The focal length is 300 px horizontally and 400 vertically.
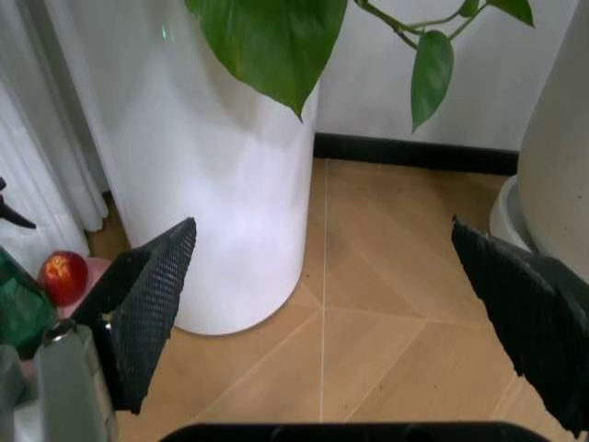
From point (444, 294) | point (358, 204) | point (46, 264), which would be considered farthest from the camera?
point (358, 204)

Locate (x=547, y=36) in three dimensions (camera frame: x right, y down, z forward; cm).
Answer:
(61.9, -33.7, 71.2)

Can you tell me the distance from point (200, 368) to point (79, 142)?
42.0 cm

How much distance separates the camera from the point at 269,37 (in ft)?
0.78

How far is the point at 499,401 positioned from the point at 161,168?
1.930 feet

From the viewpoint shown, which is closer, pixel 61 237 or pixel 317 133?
pixel 61 237

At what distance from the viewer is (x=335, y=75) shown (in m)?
0.82

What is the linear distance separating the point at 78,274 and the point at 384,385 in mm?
558

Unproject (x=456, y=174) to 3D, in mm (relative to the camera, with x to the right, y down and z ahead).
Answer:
(489, -106, 873)

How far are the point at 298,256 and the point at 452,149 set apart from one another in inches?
23.38

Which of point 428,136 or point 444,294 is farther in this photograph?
point 428,136

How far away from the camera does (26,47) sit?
452 mm

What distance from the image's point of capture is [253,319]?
21.21 inches

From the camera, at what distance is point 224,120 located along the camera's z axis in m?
0.35

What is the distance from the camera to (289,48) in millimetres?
245

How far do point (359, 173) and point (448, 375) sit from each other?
0.47 meters

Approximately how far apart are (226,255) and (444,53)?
346 millimetres

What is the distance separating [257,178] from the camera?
398mm

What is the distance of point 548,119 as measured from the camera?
1.711ft

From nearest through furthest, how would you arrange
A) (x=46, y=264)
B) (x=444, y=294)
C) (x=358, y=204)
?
(x=46, y=264), (x=444, y=294), (x=358, y=204)

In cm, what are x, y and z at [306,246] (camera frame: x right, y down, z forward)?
(3.5, 4.1, 68.2)

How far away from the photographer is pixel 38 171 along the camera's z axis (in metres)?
0.49

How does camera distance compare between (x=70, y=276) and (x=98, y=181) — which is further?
(x=98, y=181)
